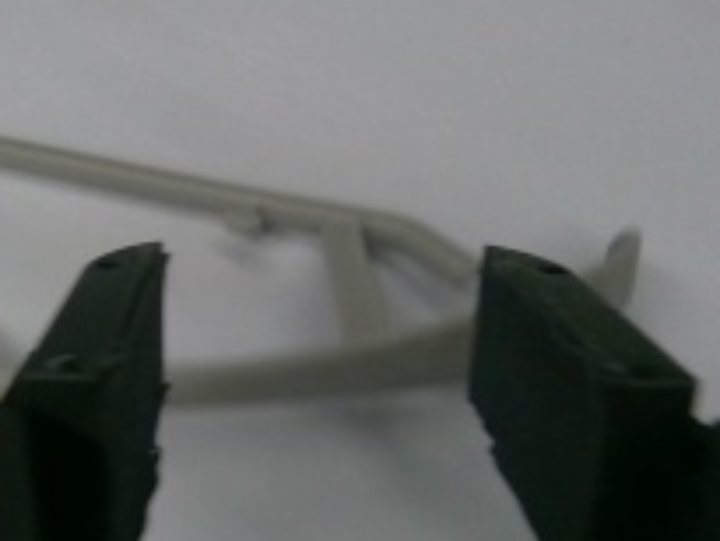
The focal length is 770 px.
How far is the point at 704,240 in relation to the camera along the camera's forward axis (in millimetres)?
215

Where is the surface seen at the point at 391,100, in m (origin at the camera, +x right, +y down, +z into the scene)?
(0.008, -0.051, 0.231)

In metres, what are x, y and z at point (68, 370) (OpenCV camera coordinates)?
(-0.028, 0.010, 0.070)

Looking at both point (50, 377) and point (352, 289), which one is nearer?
point (50, 377)

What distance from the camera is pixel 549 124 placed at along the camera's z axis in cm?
23.0

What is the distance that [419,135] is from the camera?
0.226 metres

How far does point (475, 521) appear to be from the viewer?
17.8 cm

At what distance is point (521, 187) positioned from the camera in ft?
0.721

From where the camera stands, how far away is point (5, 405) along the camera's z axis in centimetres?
6.8

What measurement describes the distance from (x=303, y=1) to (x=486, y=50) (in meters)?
0.060

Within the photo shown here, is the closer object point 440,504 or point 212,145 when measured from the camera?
point 440,504

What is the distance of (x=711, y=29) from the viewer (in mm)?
250

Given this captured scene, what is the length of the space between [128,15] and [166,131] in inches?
1.98

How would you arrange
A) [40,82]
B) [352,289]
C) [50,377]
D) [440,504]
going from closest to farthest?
[50,377] → [440,504] → [352,289] → [40,82]

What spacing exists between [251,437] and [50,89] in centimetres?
12.6

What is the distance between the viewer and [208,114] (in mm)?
224

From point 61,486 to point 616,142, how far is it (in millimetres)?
196

